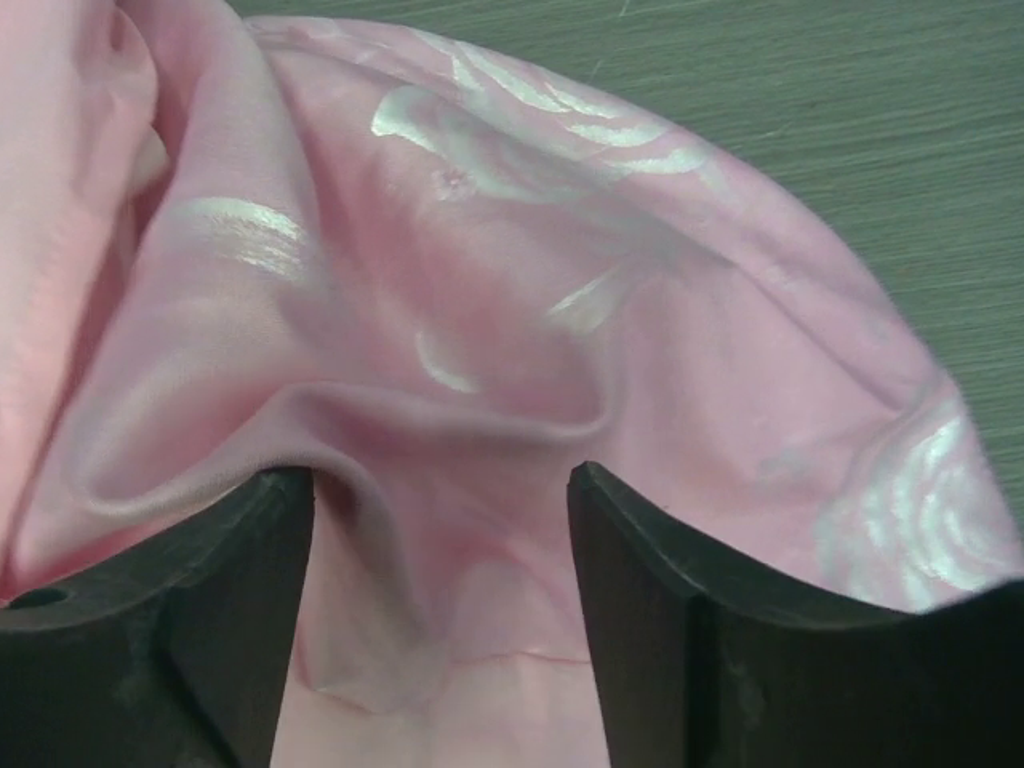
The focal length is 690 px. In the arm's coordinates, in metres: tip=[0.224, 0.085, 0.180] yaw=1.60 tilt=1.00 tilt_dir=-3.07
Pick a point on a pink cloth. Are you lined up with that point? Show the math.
Pink cloth: at (448, 287)
Spot straight below the gripper: (447, 476)
Gap right in the image ~ 0.000 m
Gap up in the image ~ 0.056 m
Image right, in the arm's axes = (cos(yaw), sin(yaw)) = (cos(1.60), sin(1.60)) = (-0.029, 1.000)
Image up, in the arm's axes = (-sin(yaw), cos(yaw)) = (-1.000, -0.029)
Move = gap right * image right + gap up * image up = 0.000 * (-0.029, 1.000) + 0.056 * (-1.000, -0.029) = (-0.056, -0.002) m
New position = tip + move = (0.224, 0.085) + (-0.056, -0.002) = (0.168, 0.083) m
Length of the move = sqrt((-0.056)**2 + (-0.002)**2) = 0.056 m
Lined up (within 0.02 m)? 0.056 >= 0.02, so no
